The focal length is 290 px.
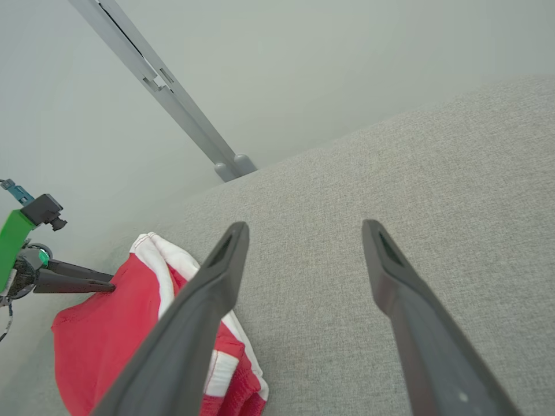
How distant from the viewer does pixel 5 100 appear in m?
0.70

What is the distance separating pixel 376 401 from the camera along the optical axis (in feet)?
0.57

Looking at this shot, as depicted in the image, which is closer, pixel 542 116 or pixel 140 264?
pixel 542 116

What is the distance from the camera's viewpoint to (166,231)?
435mm

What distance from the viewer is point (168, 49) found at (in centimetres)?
60.4

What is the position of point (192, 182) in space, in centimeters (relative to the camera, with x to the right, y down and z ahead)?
(-25.5, -7.6, 87.5)

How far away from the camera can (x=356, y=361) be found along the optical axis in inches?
7.60

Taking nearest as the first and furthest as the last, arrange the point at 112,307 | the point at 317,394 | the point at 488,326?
the point at 488,326, the point at 317,394, the point at 112,307

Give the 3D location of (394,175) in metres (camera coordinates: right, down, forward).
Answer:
(0.121, -0.033, 0.286)

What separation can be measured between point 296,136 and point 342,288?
563 millimetres

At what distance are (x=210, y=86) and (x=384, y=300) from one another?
674 millimetres

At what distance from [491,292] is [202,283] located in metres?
0.19

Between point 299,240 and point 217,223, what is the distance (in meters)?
0.14

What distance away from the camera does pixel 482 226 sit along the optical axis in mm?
209

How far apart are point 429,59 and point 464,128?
39.8 centimetres

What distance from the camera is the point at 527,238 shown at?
18.8 cm

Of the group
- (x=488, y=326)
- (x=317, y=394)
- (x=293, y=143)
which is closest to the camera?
(x=488, y=326)

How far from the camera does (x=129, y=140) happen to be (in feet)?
2.54

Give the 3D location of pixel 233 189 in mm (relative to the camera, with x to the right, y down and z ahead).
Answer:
(-64, -27, 427)

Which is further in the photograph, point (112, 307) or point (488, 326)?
point (112, 307)

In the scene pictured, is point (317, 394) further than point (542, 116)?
No

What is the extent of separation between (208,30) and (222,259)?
62.2 cm

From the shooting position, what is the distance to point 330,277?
0.24m
